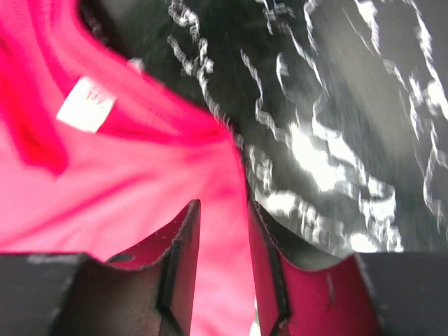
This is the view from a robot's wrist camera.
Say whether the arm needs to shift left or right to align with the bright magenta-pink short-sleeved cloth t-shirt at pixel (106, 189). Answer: left
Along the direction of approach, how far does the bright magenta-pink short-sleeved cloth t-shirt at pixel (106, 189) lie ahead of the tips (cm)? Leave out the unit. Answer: 6.1
